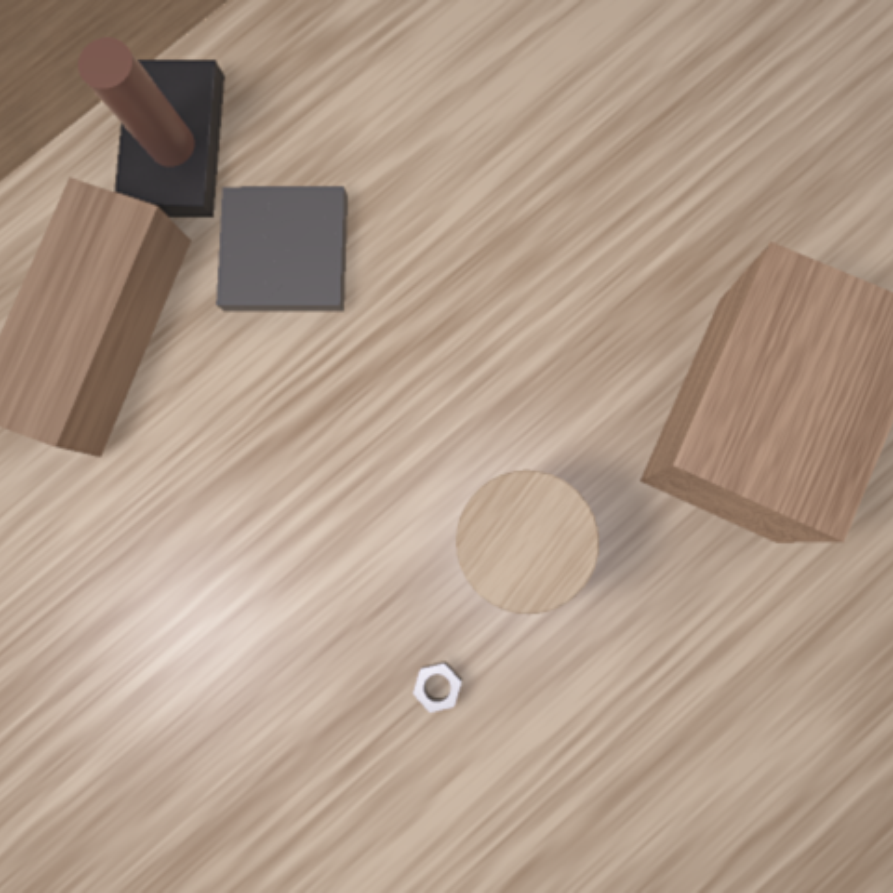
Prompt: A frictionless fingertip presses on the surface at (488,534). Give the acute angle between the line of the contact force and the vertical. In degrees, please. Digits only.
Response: 0

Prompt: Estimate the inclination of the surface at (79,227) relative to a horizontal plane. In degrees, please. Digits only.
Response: 0

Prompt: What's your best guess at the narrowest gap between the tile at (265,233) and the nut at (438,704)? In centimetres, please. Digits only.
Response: 15

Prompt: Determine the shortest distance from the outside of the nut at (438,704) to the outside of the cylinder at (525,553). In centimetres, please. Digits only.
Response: 3

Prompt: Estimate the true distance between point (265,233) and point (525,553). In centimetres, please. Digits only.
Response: 17

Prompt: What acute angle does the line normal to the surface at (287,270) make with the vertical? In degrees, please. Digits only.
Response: 0

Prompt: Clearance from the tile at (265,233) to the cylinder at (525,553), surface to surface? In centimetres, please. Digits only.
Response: 10

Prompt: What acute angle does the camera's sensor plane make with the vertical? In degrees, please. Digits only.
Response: 82

